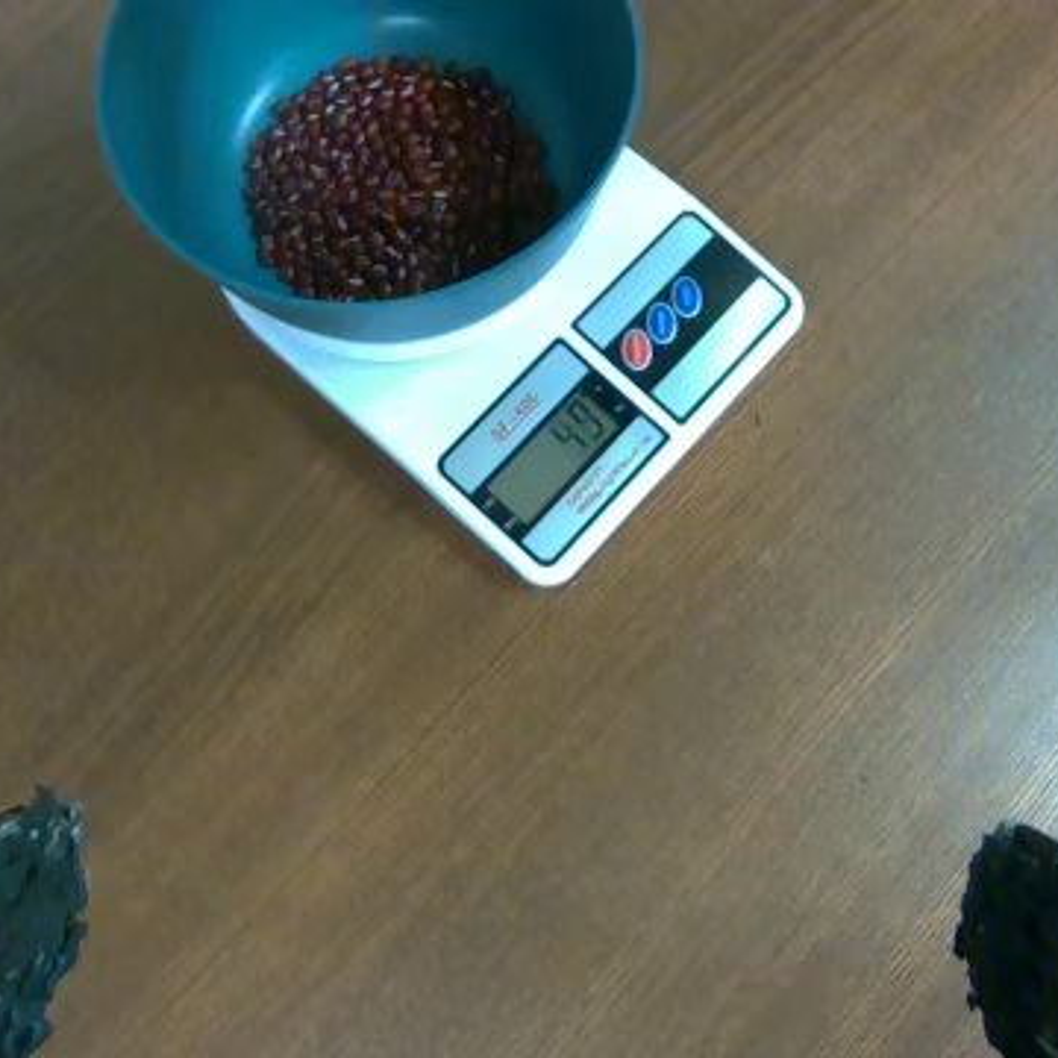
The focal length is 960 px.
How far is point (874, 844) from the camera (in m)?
0.330
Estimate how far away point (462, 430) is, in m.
0.347
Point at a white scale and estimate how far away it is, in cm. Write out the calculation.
Location: (542, 409)
Edges: (387, 451), (648, 164)
Size in pixels = √((648 - 387)² + (451 - 164)²) = 388 px
Physical size ≈ 15.2 cm
Distance from the camera = focal length · physical size / size in pixels = 960 · 15.2 / 388 = 37.6 cm
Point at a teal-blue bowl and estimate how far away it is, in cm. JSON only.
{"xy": [201, 57], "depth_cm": 33.1}
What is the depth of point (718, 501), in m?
0.361
